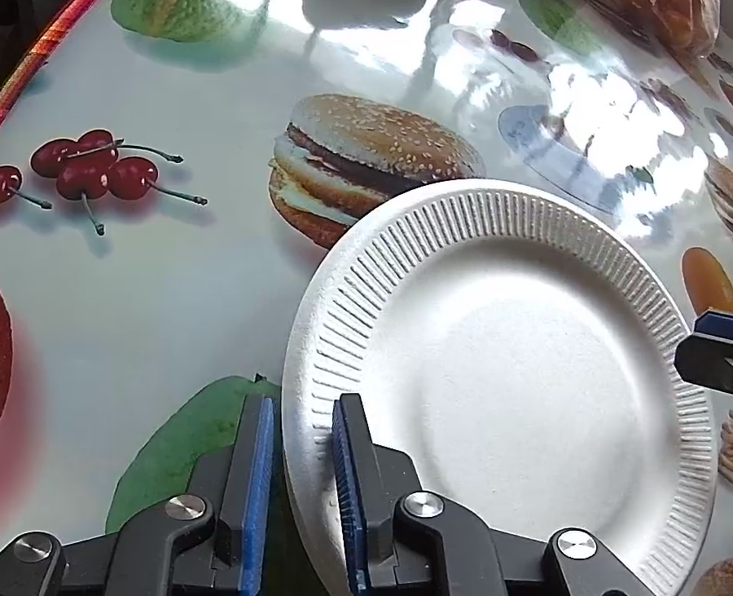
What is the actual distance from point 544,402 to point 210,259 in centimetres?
12.4

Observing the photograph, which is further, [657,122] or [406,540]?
[657,122]

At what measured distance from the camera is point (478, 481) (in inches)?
5.78

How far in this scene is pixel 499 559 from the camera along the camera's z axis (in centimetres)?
7.3

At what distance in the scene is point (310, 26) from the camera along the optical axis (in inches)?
8.72

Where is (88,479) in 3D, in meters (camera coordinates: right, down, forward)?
(-0.078, 0.053, 0.122)

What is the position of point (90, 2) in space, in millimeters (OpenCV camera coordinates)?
(-131, -147, 188)

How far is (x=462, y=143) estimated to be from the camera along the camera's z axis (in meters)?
0.220

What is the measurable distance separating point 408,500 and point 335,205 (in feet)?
0.410

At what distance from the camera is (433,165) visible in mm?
209

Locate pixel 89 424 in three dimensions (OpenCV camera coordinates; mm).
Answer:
(-80, 38, 128)

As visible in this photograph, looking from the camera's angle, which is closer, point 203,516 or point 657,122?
point 203,516

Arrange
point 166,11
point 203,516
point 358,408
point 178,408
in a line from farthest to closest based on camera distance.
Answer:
1. point 166,11
2. point 178,408
3. point 358,408
4. point 203,516

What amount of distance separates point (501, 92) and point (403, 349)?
0.170 m

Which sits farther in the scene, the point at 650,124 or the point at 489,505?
the point at 650,124

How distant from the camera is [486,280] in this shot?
0.173 meters

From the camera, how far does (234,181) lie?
6.85 inches

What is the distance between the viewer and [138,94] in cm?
17.5

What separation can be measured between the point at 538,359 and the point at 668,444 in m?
0.072

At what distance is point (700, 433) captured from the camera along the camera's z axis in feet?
0.552

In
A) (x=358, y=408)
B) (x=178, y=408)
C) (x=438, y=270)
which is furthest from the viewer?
(x=438, y=270)

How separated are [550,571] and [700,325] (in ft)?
0.568

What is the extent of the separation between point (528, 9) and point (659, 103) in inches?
5.00
